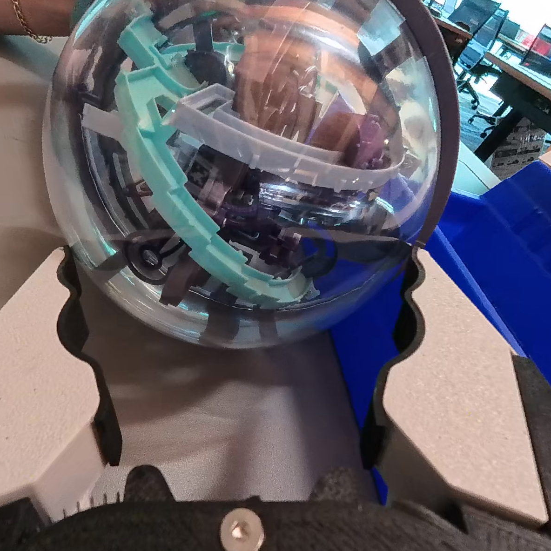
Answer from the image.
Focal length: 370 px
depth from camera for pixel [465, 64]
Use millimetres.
4833 millimetres.
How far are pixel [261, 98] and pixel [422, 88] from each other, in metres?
0.054 metres.
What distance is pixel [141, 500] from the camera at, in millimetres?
55 millimetres.
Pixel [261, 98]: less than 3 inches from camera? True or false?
False.
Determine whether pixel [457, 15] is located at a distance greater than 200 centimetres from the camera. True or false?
True.
